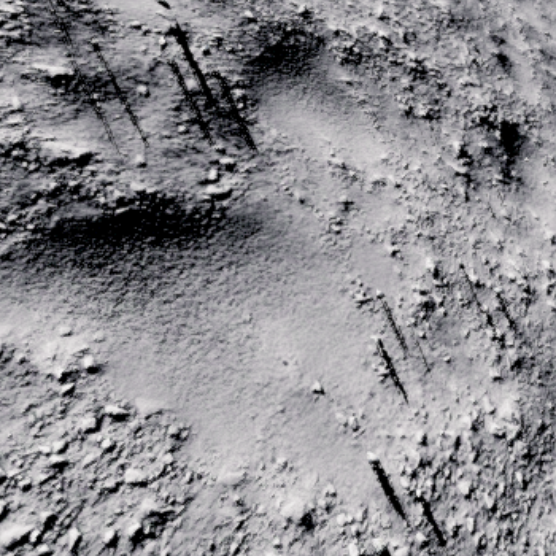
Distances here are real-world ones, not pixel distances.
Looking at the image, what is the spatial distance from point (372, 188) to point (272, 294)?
3.66ft

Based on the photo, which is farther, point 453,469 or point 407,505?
point 453,469

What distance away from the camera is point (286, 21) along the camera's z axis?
3.36 m

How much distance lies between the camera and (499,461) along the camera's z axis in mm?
2343

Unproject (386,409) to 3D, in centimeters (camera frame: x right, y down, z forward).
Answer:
(47, 58, 217)

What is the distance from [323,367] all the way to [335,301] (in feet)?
1.20

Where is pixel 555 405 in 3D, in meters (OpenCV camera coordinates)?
(1.55, 0.72, 2.78)

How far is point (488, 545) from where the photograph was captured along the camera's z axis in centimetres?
206

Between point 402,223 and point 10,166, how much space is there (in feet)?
6.48

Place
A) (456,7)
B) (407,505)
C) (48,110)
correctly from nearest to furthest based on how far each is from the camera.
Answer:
1. (407,505)
2. (48,110)
3. (456,7)

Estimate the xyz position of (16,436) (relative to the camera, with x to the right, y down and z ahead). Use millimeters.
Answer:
(-750, 458, 1438)

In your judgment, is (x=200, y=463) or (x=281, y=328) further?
(x=281, y=328)

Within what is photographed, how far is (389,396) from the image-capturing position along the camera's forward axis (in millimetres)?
2213

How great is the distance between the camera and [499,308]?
298 centimetres

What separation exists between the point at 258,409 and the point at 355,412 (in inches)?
17.8

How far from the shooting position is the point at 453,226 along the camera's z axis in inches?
125

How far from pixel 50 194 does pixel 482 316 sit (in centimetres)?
227

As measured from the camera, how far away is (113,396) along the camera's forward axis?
163cm

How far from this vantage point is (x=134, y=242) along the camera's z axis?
77.7 inches

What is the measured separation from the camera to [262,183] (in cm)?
250

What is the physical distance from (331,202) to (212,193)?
0.69 m

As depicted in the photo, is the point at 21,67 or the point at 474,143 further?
the point at 474,143

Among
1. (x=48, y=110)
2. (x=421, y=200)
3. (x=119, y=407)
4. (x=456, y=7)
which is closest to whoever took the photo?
(x=119, y=407)
